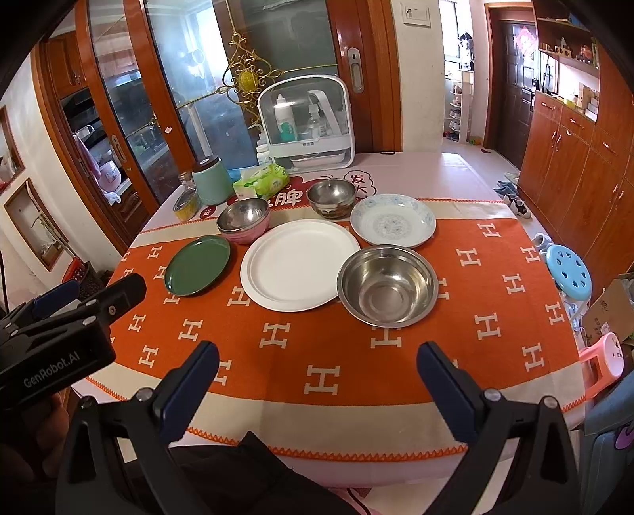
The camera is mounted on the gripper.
[request] Which is nearest the camera out of the steel bowl near (388,285) and pixel (196,210)?
[reply] steel bowl near (388,285)
[request] Which is nearest the camera out of pixel (332,287) and pixel (486,112)?
[reply] pixel (332,287)
[request] Which is nearest the camera out of pixel (485,203) and pixel (115,221)?
[reply] pixel (485,203)
[request] Which is nearest the camera out of pixel (185,235) and pixel (293,360)?
[reply] pixel (293,360)
